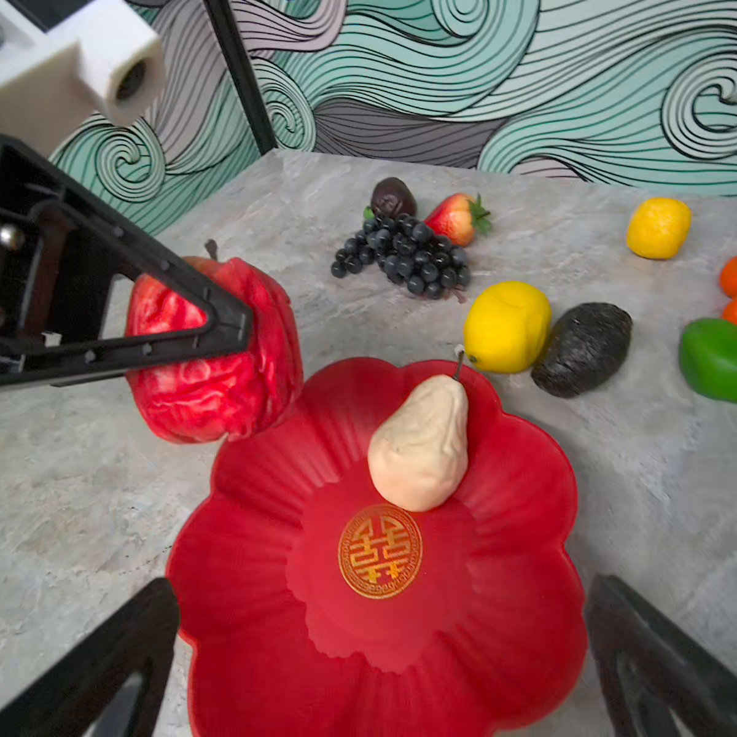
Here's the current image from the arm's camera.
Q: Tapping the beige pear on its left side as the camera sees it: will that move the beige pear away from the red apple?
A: yes
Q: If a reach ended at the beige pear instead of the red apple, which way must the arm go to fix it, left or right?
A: left
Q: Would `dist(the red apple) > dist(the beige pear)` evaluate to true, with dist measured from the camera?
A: no
